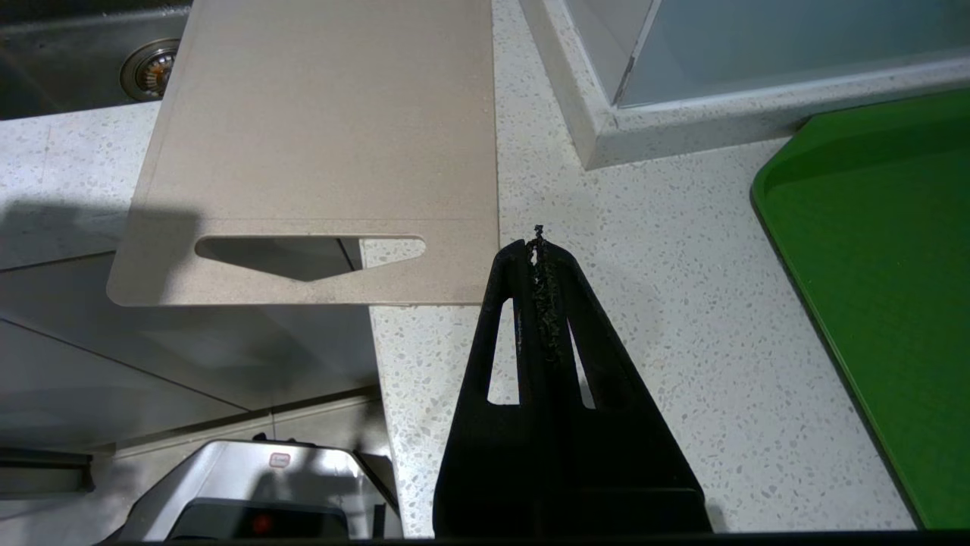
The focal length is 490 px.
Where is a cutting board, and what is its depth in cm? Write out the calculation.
Pixel: (324, 133)
Edge pixels: (147, 152), (495, 152)
Apparent size = 495 - 147 = 348 px
Real size ≈ 24.9 cm
Distance from the camera = focal length × real size / apparent size = 490 × 24.9 / 348 = 35.1 cm
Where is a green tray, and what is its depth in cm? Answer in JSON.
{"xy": [860, 192], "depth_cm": 35.6}
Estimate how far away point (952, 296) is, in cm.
32.4
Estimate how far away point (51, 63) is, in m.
0.63
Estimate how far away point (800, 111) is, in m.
0.35
